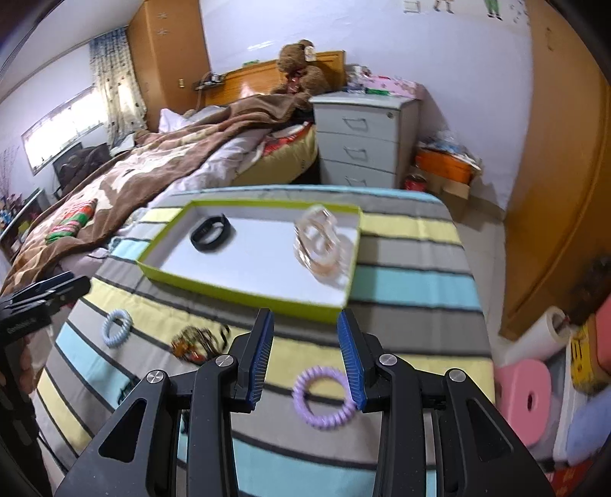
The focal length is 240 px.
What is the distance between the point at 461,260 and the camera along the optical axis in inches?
9.72

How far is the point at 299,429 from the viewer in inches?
5.85

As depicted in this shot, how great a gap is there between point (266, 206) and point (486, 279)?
0.974 meters

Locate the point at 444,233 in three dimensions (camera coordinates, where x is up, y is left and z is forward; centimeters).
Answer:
(3.3, -19.5, 28.4)

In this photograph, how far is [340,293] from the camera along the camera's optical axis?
23.8 cm

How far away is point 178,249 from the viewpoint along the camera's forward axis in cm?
31.6

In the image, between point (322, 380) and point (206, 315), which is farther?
point (206, 315)

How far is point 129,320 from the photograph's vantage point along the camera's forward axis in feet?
0.747

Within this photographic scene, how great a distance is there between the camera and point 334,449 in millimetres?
134

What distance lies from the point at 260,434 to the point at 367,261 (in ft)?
0.696

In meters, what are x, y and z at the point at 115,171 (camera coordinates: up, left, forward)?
(0.464, 1.030, 0.914)

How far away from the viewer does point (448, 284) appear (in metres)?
0.227

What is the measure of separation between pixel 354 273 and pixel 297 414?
15.9 centimetres

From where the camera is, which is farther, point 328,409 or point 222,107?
point 222,107

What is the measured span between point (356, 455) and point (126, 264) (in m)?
0.410

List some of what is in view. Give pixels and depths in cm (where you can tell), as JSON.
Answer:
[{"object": "dark hair clip", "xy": [194, 342], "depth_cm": 20.9}, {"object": "pale blue spiral hair tie", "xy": [116, 328]}, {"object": "purple spiral hair tie", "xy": [324, 396]}, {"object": "lime-green tray", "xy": [244, 294], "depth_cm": 21.6}, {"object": "black wristband", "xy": [211, 232], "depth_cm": 33.4}]

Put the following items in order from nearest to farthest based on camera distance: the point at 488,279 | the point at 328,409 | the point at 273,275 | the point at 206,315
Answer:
1. the point at 328,409
2. the point at 206,315
3. the point at 273,275
4. the point at 488,279

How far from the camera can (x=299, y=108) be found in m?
0.982
